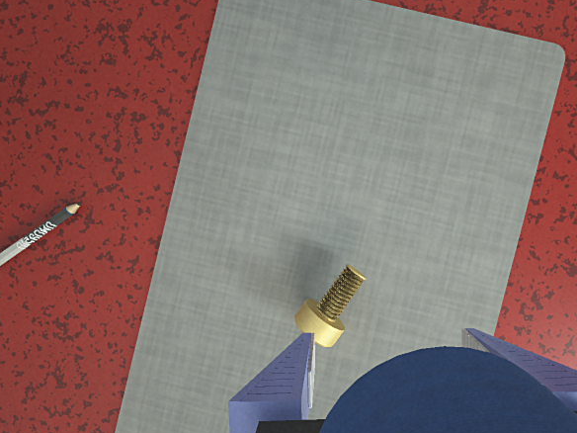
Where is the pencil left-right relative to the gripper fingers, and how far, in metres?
0.232 meters to the left.
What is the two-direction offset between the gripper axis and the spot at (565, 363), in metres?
0.135 meters to the right, then 0.047 meters down.
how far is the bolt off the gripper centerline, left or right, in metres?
0.025 meters to the left.
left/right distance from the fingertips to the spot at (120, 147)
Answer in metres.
0.171 meters to the left.
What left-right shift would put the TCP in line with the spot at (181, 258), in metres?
0.127 meters to the left.
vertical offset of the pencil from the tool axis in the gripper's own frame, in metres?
0.034 meters up.
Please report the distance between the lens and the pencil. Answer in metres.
0.208 meters.
